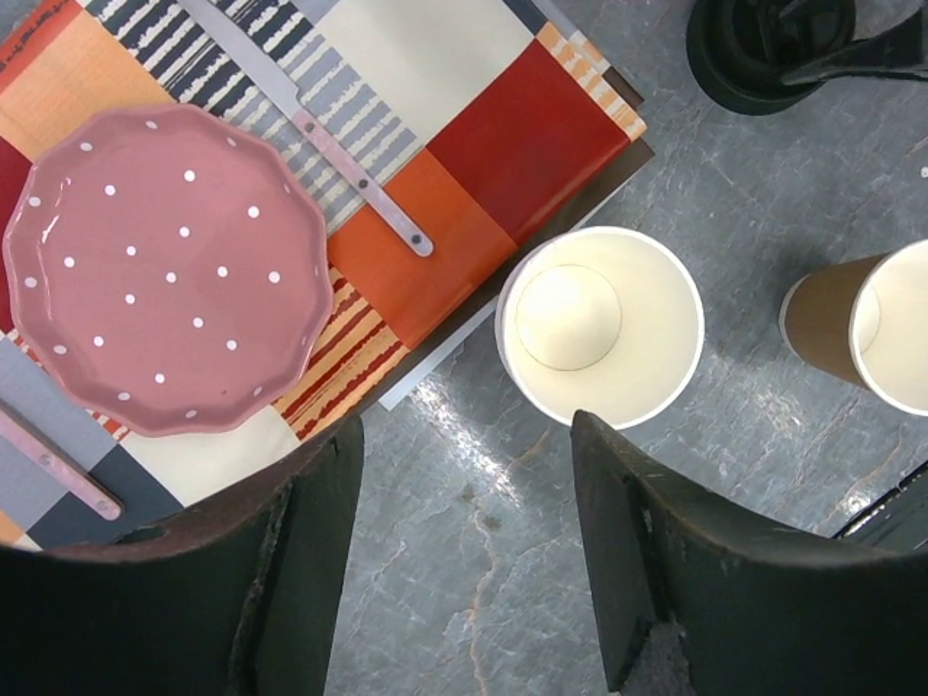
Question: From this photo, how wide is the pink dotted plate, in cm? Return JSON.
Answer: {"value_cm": 18.9}

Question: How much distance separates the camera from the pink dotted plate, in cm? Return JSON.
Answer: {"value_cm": 34.6}

